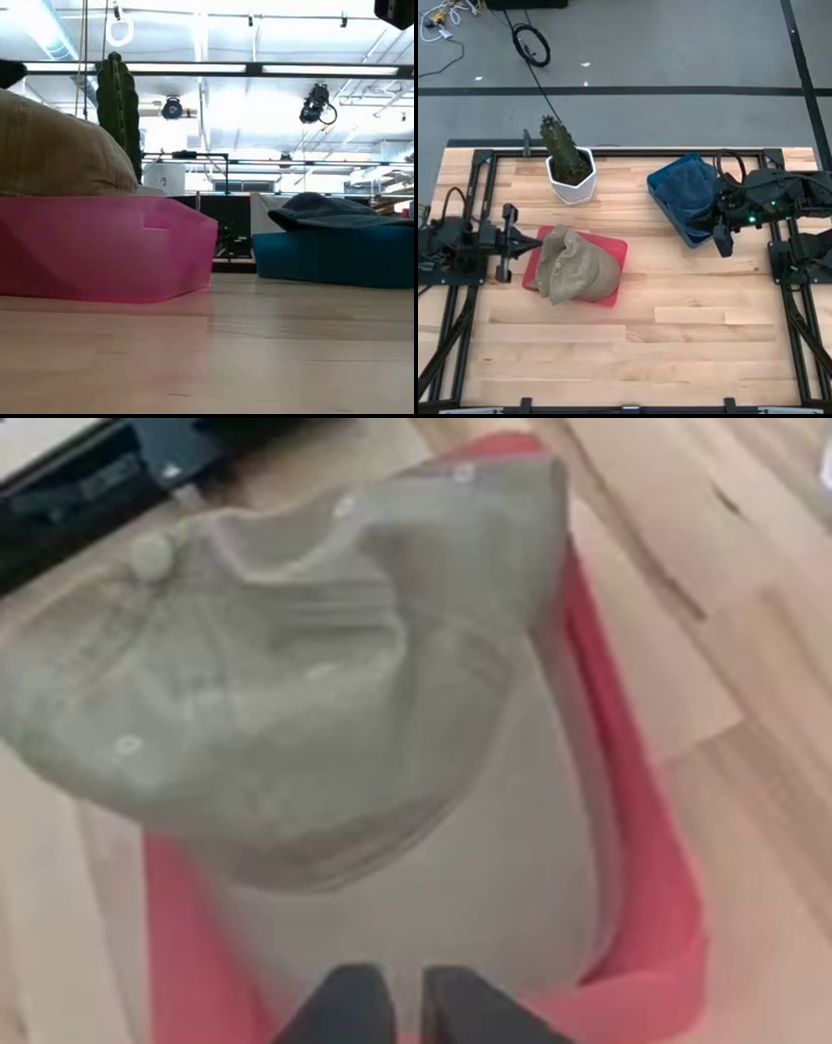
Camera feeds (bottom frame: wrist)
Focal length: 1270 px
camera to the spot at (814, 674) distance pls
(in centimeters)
Close to 50 cm.

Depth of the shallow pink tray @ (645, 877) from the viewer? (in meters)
The depth is 0.45 m.

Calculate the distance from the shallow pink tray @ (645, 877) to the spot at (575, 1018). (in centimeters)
Somewhere around 7 cm.

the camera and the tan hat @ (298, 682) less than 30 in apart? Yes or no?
yes

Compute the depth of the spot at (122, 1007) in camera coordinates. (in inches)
It's roughly 20 in from the lens.

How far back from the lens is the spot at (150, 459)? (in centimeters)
It's roughly 68 cm from the lens.

